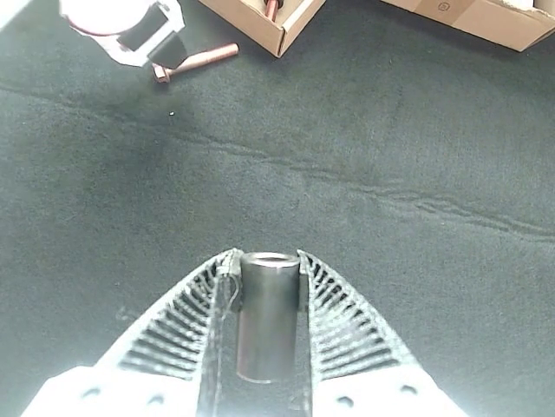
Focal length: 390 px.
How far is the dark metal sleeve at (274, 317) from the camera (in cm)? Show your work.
Actual size ≈ 2.0 cm
Edges: (239, 316), (296, 318)
Size in pixels = √((296 - 239)² + (318 - 316)²) = 57 px
Depth = focal length · actual size / size in pixels = 390 · 2.0 / 57 = 13.7 cm
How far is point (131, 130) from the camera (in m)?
0.335
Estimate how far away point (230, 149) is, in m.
0.344
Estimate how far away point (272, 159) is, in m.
0.348
